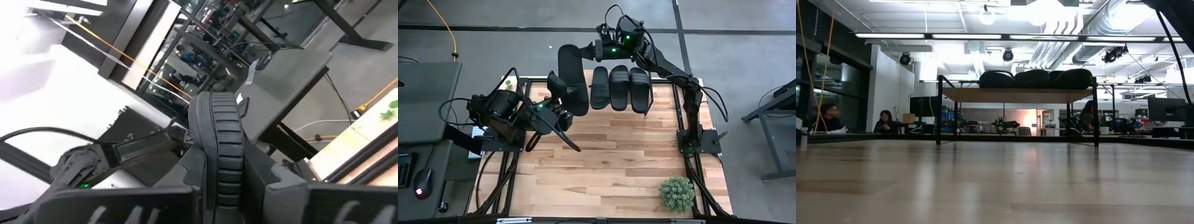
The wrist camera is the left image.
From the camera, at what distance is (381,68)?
1.72m

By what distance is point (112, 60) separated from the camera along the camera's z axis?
3.27m

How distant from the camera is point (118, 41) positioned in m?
3.18

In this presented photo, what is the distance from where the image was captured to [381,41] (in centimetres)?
188.0

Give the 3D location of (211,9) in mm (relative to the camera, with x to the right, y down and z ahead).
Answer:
(143, -1671, 3292)

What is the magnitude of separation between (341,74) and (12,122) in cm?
416.2

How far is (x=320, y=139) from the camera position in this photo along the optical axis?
1.82 m

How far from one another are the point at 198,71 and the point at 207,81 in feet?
0.79

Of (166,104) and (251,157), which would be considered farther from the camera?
(166,104)

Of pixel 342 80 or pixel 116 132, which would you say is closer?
pixel 342 80

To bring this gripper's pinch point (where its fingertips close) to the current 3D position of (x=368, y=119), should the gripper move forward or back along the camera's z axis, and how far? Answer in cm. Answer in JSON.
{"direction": "forward", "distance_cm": 50.1}

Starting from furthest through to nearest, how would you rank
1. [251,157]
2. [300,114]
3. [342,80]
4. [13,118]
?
1. [13,118]
2. [300,114]
3. [342,80]
4. [251,157]

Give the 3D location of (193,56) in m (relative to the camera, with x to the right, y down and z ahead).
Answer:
(-0.157, -0.945, 3.441)

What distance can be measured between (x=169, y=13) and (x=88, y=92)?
1.82 metres

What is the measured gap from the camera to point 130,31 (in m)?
3.16

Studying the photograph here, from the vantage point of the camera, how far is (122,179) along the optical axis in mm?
2921

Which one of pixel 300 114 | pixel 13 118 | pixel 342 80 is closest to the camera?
pixel 342 80

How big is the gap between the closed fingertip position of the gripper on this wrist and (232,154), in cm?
2.8

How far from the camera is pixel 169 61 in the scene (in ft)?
11.31

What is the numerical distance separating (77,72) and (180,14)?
6.269ft

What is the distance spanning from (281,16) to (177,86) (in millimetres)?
2164

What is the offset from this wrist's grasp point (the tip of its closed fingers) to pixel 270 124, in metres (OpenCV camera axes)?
(0.265, 0.032, 0.713)

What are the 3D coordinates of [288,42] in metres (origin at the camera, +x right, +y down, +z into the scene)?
(1.512, -1.227, 3.566)

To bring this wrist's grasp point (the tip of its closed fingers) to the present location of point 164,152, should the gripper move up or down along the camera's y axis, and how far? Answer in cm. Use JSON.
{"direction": "down", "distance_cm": 5.7}

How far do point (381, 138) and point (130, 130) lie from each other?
3329 mm

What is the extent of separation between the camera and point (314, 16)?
3.40m

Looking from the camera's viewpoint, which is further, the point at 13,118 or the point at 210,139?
the point at 13,118
